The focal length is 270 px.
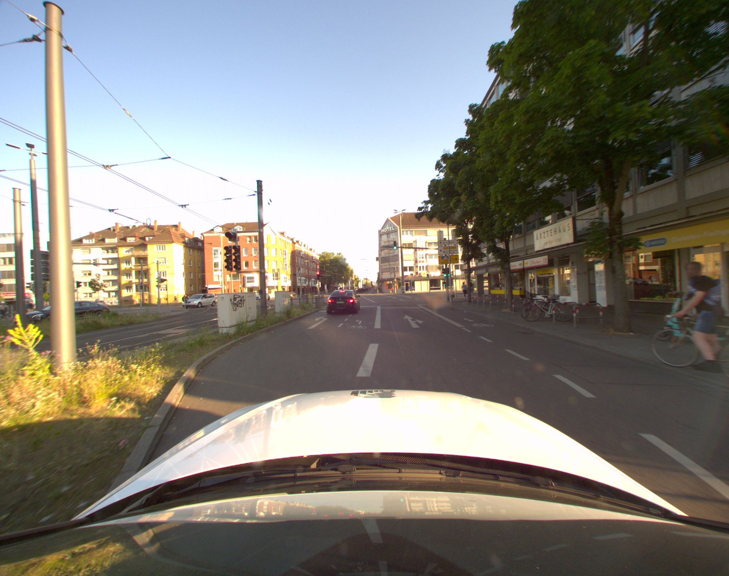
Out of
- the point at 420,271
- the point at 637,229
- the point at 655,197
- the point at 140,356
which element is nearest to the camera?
the point at 140,356

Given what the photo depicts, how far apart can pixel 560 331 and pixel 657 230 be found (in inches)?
193

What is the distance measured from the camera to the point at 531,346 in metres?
7.01

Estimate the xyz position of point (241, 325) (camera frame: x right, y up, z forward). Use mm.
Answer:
(-4476, -1361, 9513)

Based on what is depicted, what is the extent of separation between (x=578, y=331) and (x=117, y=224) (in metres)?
104

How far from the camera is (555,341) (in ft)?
24.8

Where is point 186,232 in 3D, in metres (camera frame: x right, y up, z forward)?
(-52.77, 15.23, 78.40)

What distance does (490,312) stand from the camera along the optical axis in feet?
49.7

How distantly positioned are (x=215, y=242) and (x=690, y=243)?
3039 inches

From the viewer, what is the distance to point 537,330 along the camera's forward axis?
911cm

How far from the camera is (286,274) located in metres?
78.1

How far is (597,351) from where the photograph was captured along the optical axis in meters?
6.40

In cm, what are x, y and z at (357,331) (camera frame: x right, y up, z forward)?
(-47, -165, 1006)

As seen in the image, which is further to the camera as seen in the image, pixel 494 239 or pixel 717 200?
pixel 494 239

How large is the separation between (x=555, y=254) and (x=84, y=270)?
322ft

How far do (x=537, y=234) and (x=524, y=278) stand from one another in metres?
6.68

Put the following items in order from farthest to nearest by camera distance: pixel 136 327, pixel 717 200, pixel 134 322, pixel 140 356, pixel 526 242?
pixel 526 242 → pixel 134 322 → pixel 136 327 → pixel 717 200 → pixel 140 356

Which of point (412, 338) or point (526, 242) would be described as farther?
point (526, 242)

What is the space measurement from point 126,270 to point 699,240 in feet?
308

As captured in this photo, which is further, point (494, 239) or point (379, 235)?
point (379, 235)

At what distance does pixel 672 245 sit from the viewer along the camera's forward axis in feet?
29.4

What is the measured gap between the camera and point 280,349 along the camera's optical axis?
7.37m

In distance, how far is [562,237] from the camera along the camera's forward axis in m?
14.1
